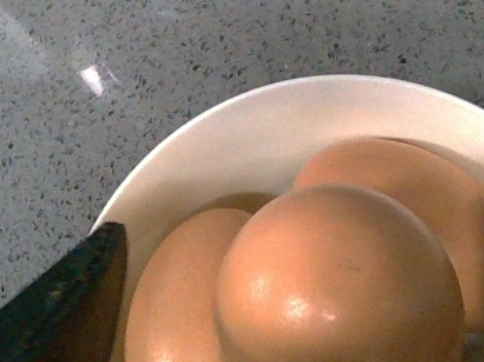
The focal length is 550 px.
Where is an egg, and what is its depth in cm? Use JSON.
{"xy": [338, 311], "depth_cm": 7.6}
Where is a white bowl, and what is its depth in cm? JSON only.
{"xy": [242, 151], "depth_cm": 13.9}
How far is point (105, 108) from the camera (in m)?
0.201
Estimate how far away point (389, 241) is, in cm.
8.0
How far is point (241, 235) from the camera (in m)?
0.088
